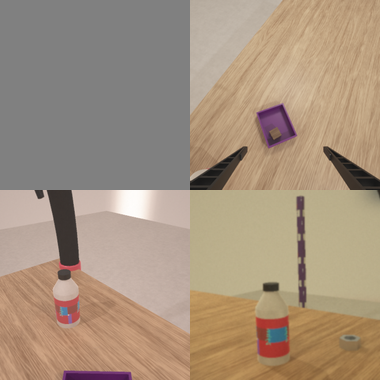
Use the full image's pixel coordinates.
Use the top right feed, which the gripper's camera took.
The lateral correction needed for the cube at (275, 133) is to the left.
The tray at (274, 120) sits 33.8 cm from the gripper's fingertips.
The approach depth from the fingertips to the cube at (275, 133) is about 28.8 cm.
